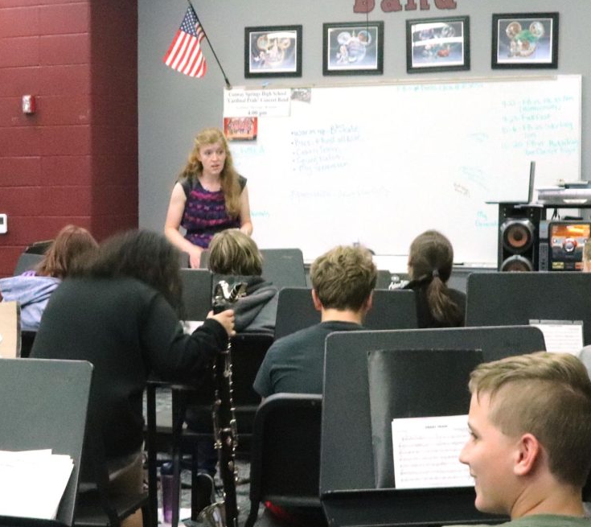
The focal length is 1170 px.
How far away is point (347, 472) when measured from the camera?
259 centimetres

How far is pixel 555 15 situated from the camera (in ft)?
22.6

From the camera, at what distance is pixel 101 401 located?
3191mm

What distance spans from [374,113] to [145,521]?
164 inches

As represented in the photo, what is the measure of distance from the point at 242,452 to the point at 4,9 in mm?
4314

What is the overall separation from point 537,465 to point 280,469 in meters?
1.30

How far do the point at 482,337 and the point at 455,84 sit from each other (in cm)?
462

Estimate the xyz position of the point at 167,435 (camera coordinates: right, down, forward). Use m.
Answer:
(-0.58, 0.77, 5.24)

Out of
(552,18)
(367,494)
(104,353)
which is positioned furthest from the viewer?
(552,18)

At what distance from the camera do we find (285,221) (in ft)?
24.8

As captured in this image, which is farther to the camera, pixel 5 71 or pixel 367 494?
pixel 5 71

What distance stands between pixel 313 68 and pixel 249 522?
16.4 feet

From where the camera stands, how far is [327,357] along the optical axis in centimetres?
267

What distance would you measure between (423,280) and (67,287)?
1479mm

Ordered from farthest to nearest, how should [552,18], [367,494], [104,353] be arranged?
[552,18], [104,353], [367,494]

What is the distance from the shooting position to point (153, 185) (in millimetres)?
7974

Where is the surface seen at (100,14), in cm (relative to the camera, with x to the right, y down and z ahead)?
(-126, -161, 754)

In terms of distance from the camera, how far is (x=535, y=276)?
3766mm

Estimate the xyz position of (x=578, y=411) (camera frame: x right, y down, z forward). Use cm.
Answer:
(40, 21, 166)

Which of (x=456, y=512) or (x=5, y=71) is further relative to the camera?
(x=5, y=71)

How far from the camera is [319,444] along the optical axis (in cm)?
285

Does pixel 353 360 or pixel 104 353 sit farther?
pixel 104 353

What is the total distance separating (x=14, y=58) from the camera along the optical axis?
25.2ft
